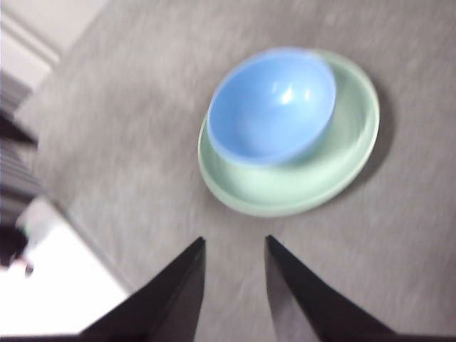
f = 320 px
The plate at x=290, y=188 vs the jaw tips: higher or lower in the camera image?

The plate at x=290, y=188 is higher in the camera image.

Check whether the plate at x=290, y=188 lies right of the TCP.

yep

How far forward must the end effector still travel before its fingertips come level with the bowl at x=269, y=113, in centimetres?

Looks like 27.0 cm.

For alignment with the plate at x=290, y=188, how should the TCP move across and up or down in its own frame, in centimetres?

Shift 5.9 cm to the right and 6.7 cm down.

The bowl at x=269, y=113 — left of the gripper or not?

nope

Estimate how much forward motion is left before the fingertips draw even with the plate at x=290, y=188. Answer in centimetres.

20.2 cm or so.

